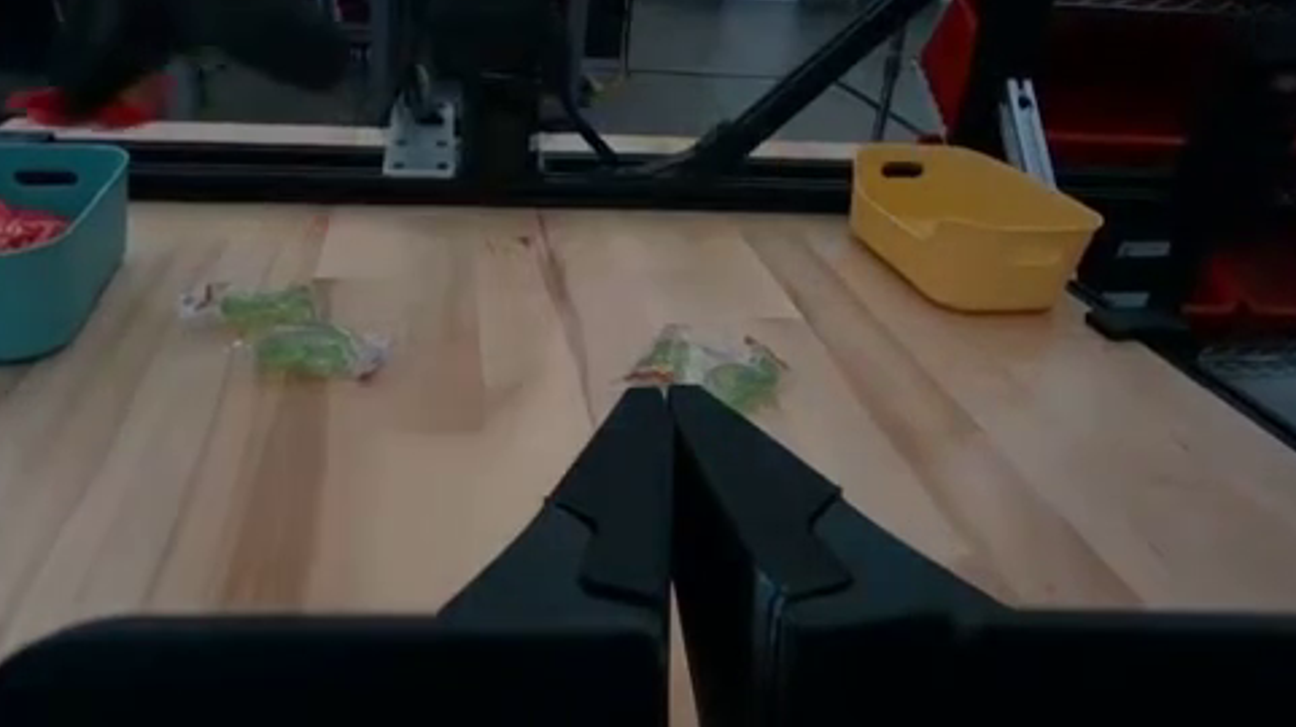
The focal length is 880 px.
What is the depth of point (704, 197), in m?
0.64
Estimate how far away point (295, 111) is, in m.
3.11
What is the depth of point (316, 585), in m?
0.29
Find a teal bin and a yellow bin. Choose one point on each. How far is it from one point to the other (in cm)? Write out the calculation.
Teal bin: at (36, 286), depth ≈ 39.2 cm
Yellow bin: at (982, 232), depth ≈ 49.0 cm
Difference across the image ≈ 47.4 cm
Depth difference = 49.0 - 39.2 = 9.8 cm
Total distance = √(difference across the image² + depth difference²) = √(47.4² + 9.8²) = 48.4 cm
